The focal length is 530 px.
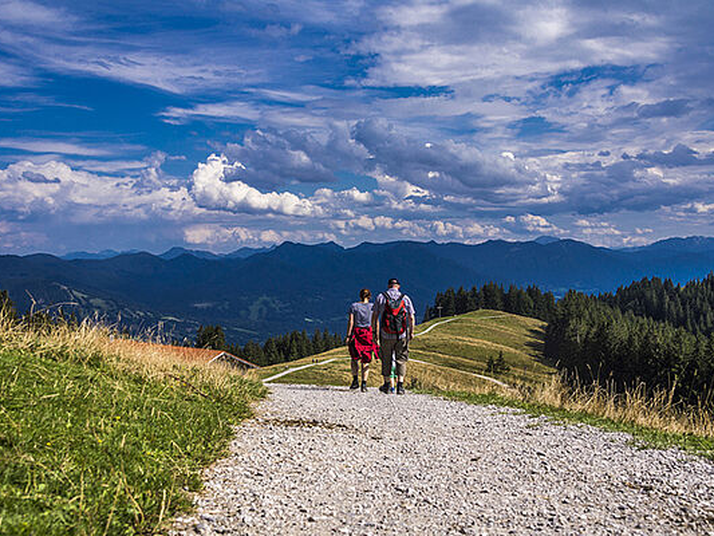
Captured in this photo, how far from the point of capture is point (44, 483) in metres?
4.74

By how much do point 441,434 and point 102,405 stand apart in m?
5.80

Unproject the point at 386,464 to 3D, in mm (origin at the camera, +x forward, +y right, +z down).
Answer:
(7634, 422, 2830)

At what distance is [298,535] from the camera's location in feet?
16.7

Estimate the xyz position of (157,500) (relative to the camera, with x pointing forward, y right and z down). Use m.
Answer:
(5.28, -2.00, 2.33)

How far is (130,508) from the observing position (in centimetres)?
490

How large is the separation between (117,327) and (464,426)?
8.51 metres

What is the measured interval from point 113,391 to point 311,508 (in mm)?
4217

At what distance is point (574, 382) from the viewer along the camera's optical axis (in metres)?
14.6

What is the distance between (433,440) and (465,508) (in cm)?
347

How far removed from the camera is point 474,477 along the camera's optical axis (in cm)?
706

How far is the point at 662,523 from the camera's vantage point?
17.9 feet

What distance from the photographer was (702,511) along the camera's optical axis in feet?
18.7

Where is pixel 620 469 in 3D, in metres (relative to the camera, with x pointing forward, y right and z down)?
(7.33, 3.62, 2.77)

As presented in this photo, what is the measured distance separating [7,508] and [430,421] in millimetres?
8354

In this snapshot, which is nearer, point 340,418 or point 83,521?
point 83,521

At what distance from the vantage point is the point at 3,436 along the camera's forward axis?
17.3 ft

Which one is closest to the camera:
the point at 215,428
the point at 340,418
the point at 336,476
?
the point at 336,476

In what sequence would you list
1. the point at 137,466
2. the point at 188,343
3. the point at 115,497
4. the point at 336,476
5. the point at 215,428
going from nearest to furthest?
1. the point at 115,497
2. the point at 137,466
3. the point at 336,476
4. the point at 215,428
5. the point at 188,343

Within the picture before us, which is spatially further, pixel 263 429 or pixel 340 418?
pixel 340 418

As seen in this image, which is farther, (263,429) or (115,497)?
(263,429)

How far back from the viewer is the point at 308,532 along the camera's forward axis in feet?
16.9

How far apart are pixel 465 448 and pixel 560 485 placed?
2206 millimetres
